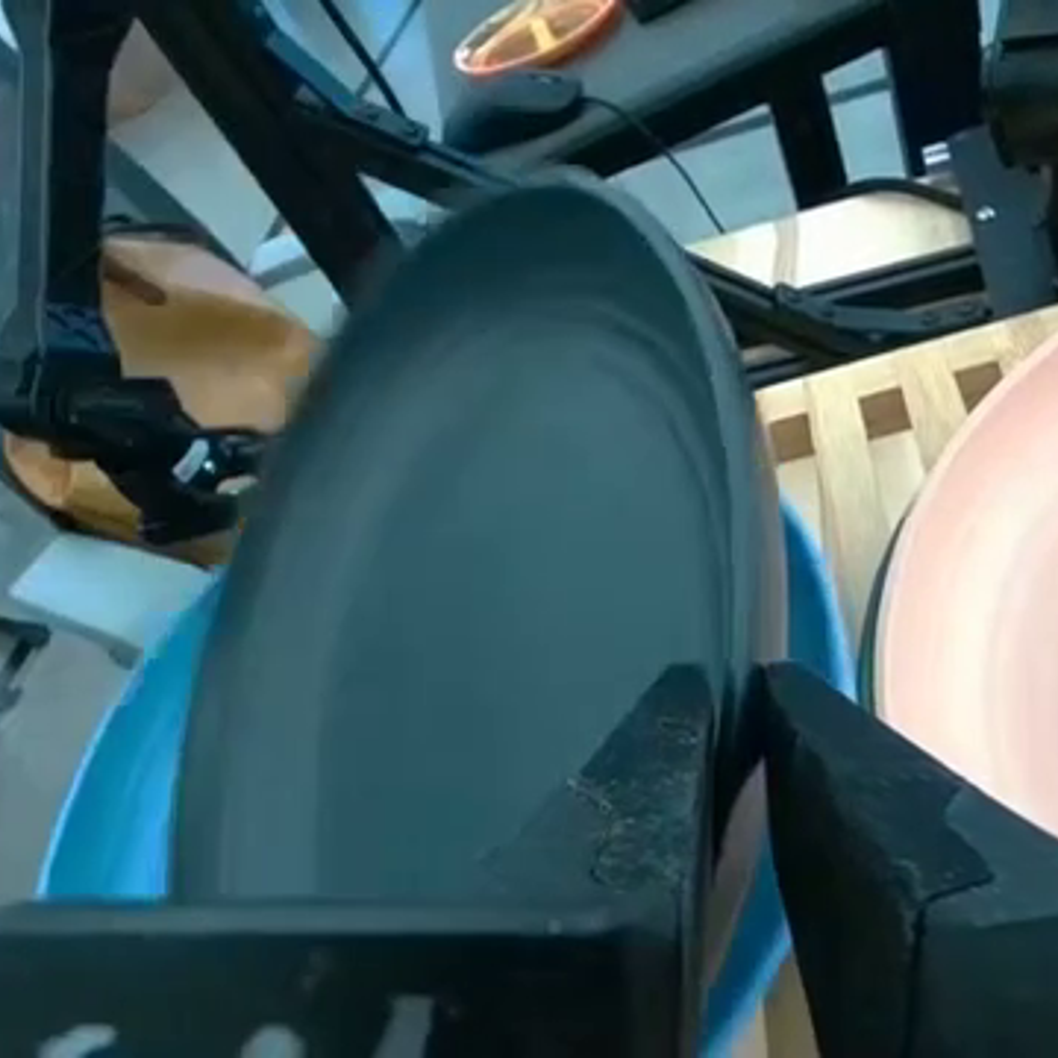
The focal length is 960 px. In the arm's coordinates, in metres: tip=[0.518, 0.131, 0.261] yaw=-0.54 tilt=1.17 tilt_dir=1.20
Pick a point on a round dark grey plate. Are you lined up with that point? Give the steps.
Round dark grey plate: pixel (506, 548)
Going straight down, the gripper lands at: (742, 696)
Offset right in the picture ≈ -0.050 m
Offset up in the picture ≈ 0.062 m
Picture right, in the arm's axes = (cos(yaw), sin(yaw)) = (cos(-0.54), sin(-0.54)) = (0.858, -0.514)
Picture up, in the arm's axes = (-sin(yaw), cos(yaw)) = (0.514, 0.858)
Move = offset right * picture right + offset up * picture up = -0.050 * (0.858, -0.514) + 0.062 * (0.514, 0.858) = (-0.011, 0.079) m
Goal = tip + move = (0.518, 0.131) + (-0.011, 0.079) = (0.507, 0.210) m
Distance to move = sqrt((-0.011)^2 + 0.079^2) = 0.080 m
Lined up (within 0.02 m)? 0.080 >= 0.02, so no
